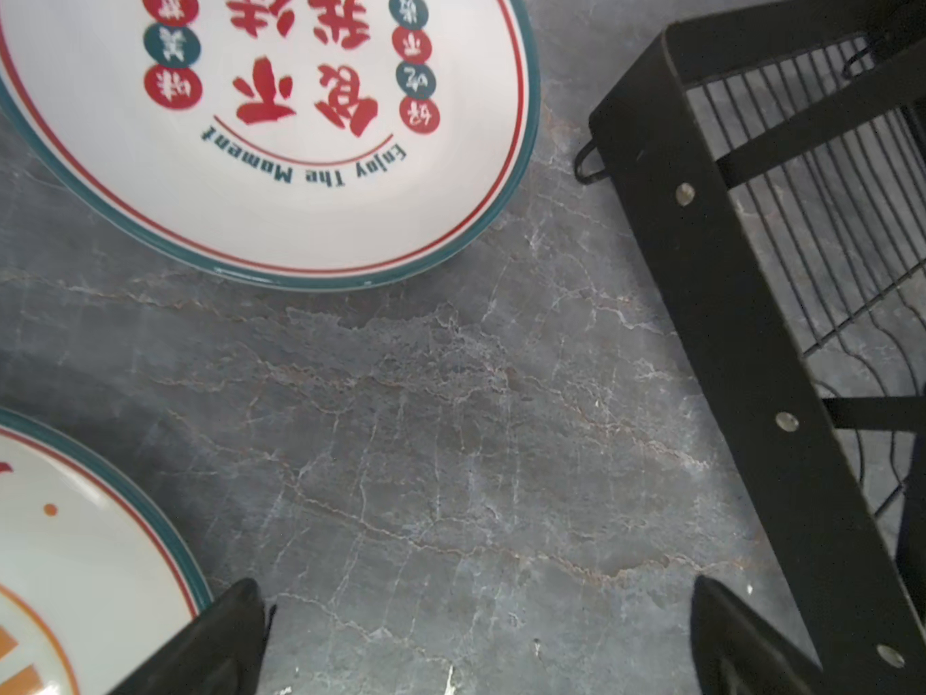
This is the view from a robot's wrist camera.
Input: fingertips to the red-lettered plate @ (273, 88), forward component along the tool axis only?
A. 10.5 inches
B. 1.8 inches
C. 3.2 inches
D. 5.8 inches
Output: D.
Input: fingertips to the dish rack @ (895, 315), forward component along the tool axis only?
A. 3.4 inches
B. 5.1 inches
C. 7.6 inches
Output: C.
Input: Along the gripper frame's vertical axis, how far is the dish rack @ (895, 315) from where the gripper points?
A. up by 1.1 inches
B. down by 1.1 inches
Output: B.
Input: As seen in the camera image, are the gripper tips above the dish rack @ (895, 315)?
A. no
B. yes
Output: A.
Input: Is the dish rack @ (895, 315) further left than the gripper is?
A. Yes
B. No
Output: B.
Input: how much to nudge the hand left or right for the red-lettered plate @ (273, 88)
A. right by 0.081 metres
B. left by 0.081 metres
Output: B.
